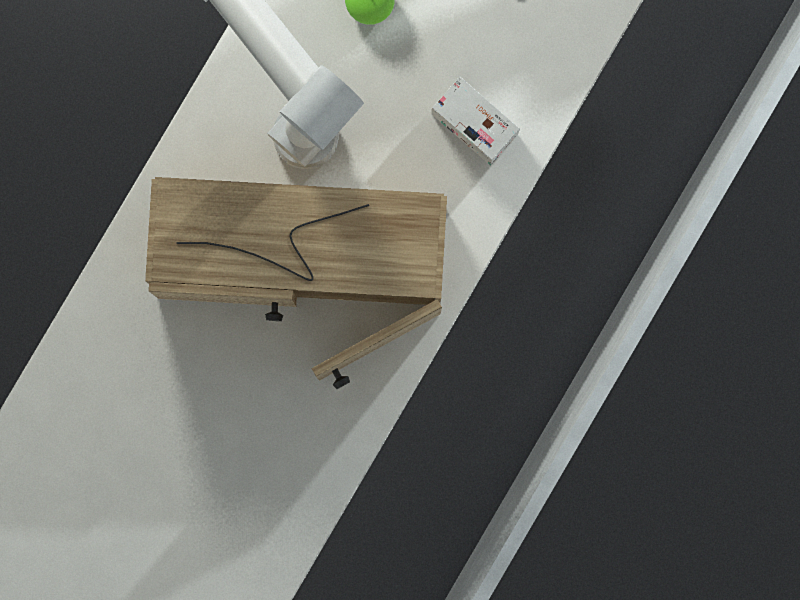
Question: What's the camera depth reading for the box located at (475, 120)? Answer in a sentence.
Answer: I'd say 4.69 metres.

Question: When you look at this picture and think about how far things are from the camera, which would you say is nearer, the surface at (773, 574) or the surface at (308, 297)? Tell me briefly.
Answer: Going with the surface at (308, 297).

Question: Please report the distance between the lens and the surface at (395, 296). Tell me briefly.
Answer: About 4.74 metres from the camera.

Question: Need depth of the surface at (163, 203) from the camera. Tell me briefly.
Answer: About 4.57 metres from the camera.

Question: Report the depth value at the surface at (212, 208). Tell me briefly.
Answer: 4.57 metres or so.

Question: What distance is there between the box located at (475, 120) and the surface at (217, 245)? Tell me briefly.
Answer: Approximately 0.45 metres.

